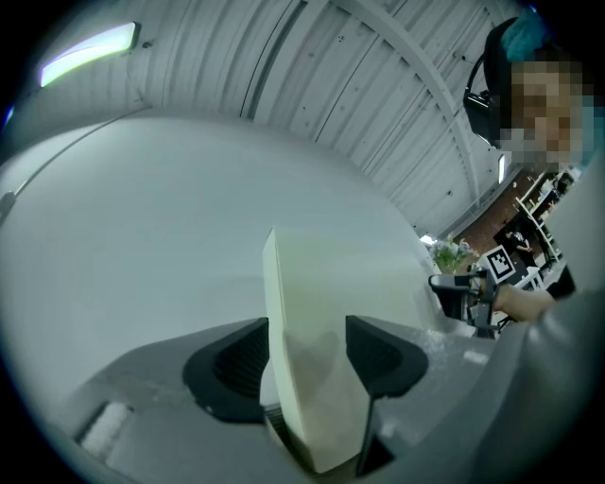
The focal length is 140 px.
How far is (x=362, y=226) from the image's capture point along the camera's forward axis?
19.06 inches

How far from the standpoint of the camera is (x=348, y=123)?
111.6 centimetres

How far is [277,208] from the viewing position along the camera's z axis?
0.344 m

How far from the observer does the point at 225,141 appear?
478mm

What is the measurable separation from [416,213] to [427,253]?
262.4cm

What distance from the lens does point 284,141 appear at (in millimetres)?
781

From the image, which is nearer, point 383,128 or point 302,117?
point 302,117

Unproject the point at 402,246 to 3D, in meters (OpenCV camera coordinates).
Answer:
(0.414, 0.003, 0.552)

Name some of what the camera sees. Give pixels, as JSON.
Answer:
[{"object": "cream board", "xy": [311, 311]}]

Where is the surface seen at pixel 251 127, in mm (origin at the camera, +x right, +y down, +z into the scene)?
(-371, -801, 760)

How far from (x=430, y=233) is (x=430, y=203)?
173.8 cm

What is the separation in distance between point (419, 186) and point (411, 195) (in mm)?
200

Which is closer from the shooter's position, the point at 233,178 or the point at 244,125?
the point at 233,178

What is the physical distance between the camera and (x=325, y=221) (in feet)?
1.308

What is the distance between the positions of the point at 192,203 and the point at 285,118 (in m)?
1.279

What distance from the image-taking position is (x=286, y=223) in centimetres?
32.4

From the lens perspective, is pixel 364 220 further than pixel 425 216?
No

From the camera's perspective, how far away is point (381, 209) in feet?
2.351
